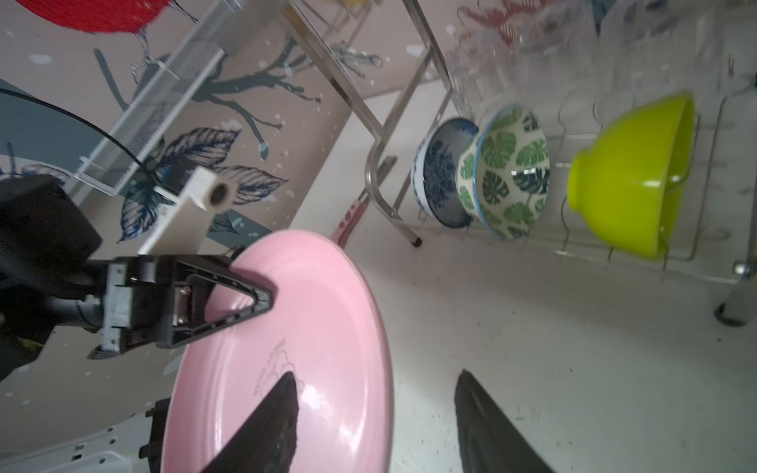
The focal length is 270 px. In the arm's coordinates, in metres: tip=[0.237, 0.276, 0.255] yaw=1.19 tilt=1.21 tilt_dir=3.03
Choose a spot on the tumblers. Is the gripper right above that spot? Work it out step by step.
Tumblers: pixel (483, 61)
Going straight down, the gripper lands at: (519, 424)
Error right in the image: about 0.092 m, after correcting for the viewing angle (in raw pixels, the point is left of the landing spot)
Error up in the image: about 0.325 m
Image right, in the arm's axes = (cos(yaw), sin(yaw)) = (cos(1.19), sin(1.19)) = (0.372, 0.928)
Image up, in the arm's axes = (-sin(yaw), cos(yaw)) = (-0.928, 0.372)
Move = error right * image right + error up * image up = 0.092 * (0.372, 0.928) + 0.325 * (-0.928, 0.372) = (-0.267, 0.206) m
New position = tip + move = (0.237, 0.276) + (-0.267, 0.206) = (-0.030, 0.482) m
Length of the move = sqrt((-0.267)^2 + 0.206^2) = 0.337 m
Lined up (within 0.02 m)? 0.337 >= 0.02, so no
